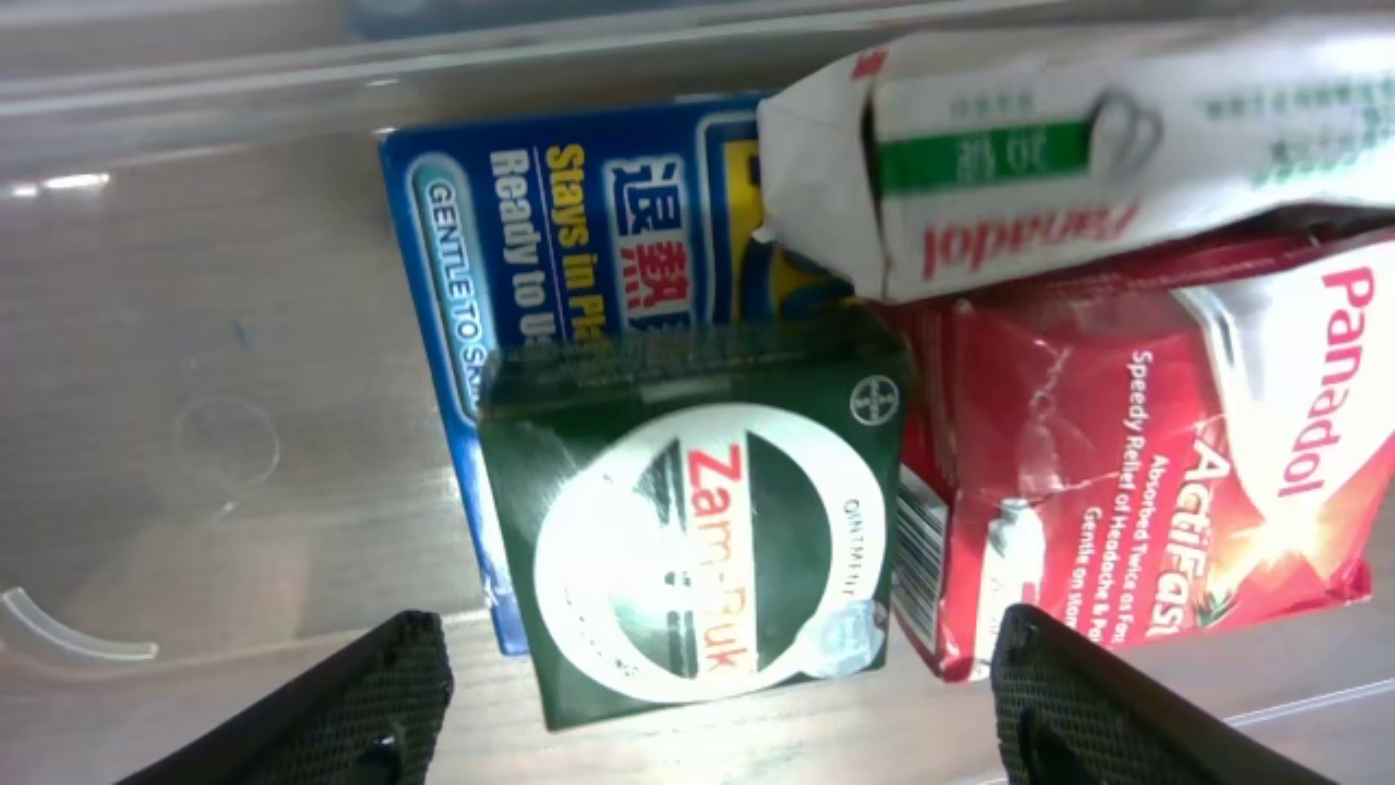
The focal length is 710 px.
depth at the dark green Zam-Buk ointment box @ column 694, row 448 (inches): 3.9
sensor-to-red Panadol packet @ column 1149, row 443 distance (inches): 4.0
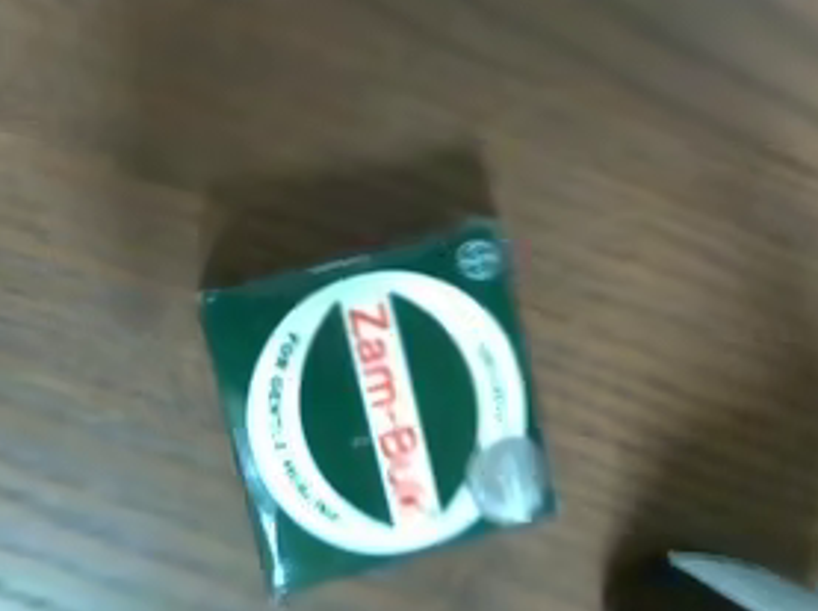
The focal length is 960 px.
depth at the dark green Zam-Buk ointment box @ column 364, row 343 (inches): 7.5
